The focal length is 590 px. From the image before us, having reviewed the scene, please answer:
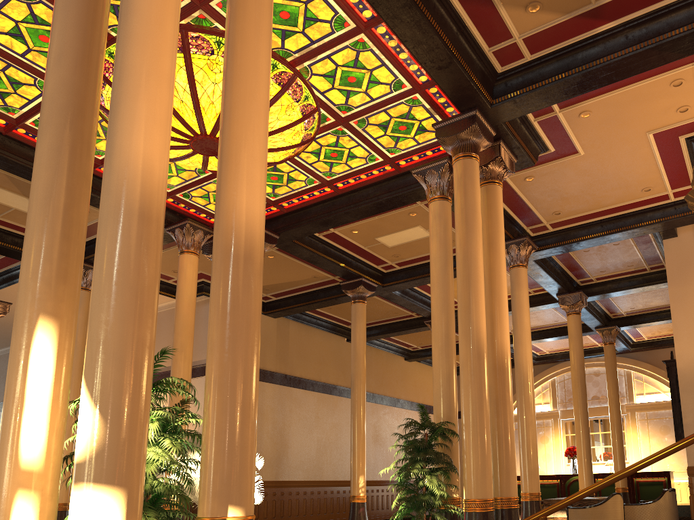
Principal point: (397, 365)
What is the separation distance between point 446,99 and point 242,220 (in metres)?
4.99

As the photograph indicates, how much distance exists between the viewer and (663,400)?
71.3ft

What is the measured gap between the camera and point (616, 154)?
9.39 metres

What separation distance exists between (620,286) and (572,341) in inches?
73.9

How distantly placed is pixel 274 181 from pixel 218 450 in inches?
287

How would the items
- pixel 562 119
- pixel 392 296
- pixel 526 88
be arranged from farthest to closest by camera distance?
pixel 392 296, pixel 562 119, pixel 526 88

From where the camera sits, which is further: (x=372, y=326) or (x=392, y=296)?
(x=372, y=326)

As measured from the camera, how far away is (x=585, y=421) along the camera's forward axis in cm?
1460

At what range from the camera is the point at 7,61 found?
7057mm

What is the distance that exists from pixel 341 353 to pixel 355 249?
6931 millimetres

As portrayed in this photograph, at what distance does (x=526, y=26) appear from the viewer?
673cm

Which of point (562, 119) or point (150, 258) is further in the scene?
point (562, 119)

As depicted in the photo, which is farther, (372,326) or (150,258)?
(372,326)

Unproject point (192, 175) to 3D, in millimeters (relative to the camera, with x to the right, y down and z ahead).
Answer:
(-3349, -3120, 9675)

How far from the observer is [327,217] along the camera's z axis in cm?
1068

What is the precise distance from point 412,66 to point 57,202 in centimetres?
499

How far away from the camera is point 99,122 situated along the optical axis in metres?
8.27

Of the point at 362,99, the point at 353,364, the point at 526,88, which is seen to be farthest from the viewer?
the point at 353,364

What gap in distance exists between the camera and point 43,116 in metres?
3.91

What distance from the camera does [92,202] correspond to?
32.6ft

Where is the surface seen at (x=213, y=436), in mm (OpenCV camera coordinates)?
(-1130, 453, 3728)

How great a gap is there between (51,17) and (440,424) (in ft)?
21.2

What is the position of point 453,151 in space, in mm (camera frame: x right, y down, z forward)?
(765, -2884, 7951)
